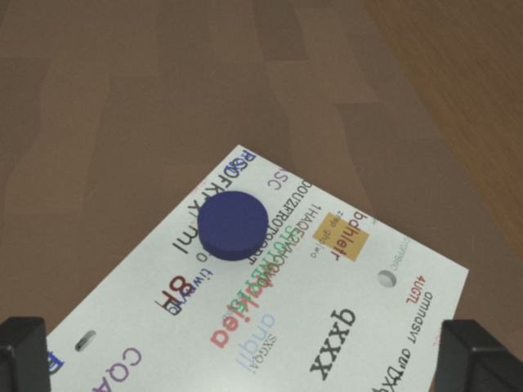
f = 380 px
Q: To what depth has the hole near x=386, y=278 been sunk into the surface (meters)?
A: 0.006
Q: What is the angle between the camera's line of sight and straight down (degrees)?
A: 37
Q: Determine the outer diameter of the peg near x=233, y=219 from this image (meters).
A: 0.041
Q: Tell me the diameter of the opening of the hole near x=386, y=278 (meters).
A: 0.011
